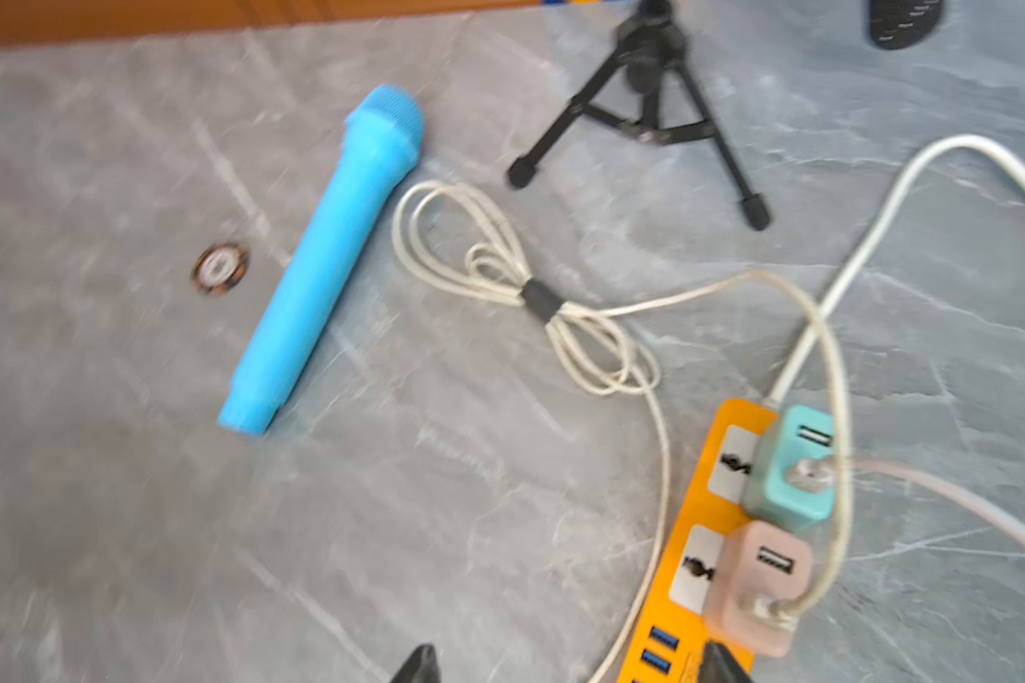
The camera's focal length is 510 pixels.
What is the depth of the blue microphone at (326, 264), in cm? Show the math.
Actual span ≈ 22.9 cm
Endpoints: (252, 434), (403, 91)
Span in the image = √((403 - 252)² + (434 - 91)²) = 375 px
Distance = focal length · actual span / span in the image = 510 · 22.9 / 375 = 31.1 cm
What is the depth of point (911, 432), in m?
0.270
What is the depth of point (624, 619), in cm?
25.3
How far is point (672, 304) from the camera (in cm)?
31.2
